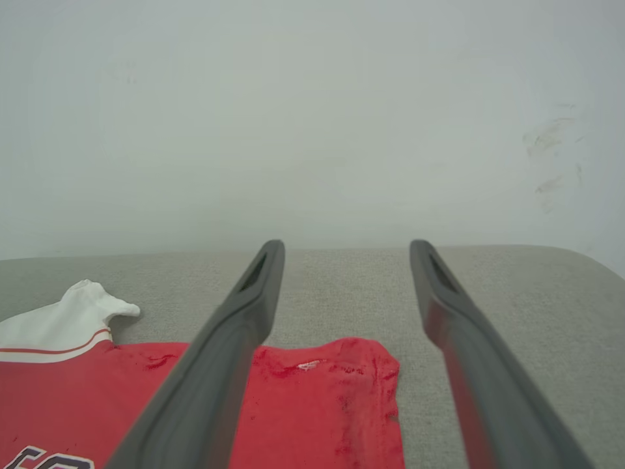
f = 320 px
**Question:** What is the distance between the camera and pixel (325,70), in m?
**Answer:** Approximately 0.530 m.

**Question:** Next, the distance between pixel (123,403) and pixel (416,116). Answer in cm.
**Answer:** Looks like 54.9 cm.

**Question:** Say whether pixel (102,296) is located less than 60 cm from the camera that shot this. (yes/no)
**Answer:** Yes.

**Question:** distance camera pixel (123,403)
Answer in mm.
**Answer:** That's 269 mm.

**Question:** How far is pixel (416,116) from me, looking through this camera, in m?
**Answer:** 0.537 m, roughly.

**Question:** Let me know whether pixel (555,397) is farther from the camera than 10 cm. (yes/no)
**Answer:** Yes.

